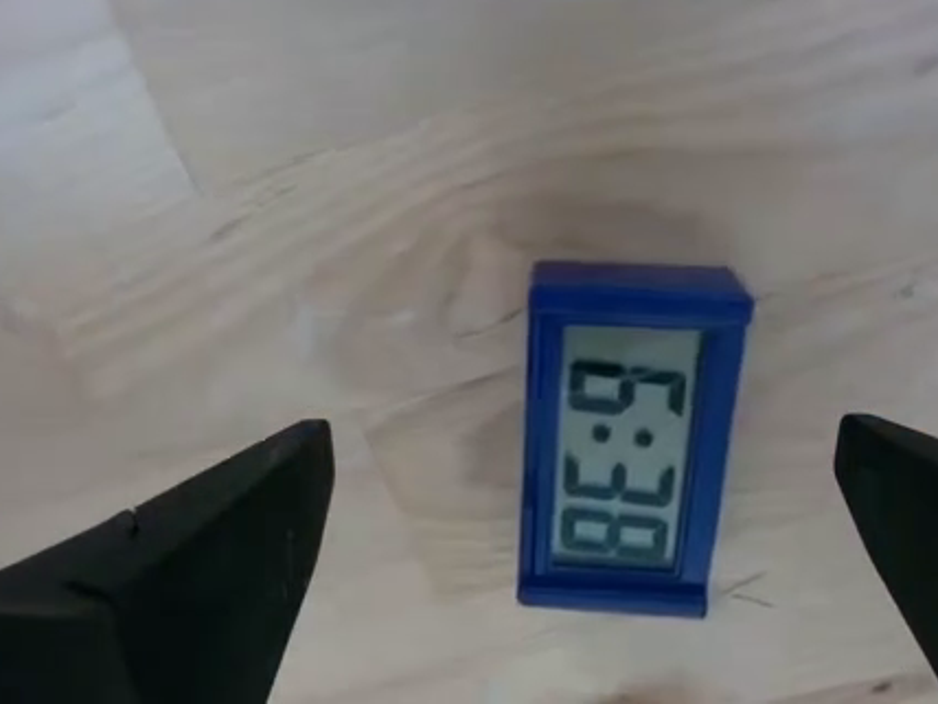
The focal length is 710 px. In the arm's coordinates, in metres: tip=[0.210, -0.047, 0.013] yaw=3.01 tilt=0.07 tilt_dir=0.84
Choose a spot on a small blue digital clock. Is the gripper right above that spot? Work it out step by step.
Small blue digital clock: at (632, 444)
Spot straight below the gripper: (577, 384)
Error right in the picture ≈ 0.011 m
Error up in the picture ≈ -0.012 m
Picture right, in the arm's axes = (cos(yaw), sin(yaw)) = (cos(3.01), sin(3.01)) = (-0.991, 0.131)
Picture up, in the arm's axes = (-sin(yaw), cos(yaw)) = (-0.131, -0.991)
Move = error right × picture right + error up × picture up = 0.011 × (-0.991, 0.131) + (-0.012) × (-0.131, -0.991) = (-0.009, 0.013) m
Goal = tip + move = (0.210, -0.047) + (-0.009, 0.013) = (0.201, -0.034) m
Length of the move = √((-0.009)² + 0.013²) = 0.016 m
Lined up (within 0.02 m)? 0.016 < 0.02, so yes
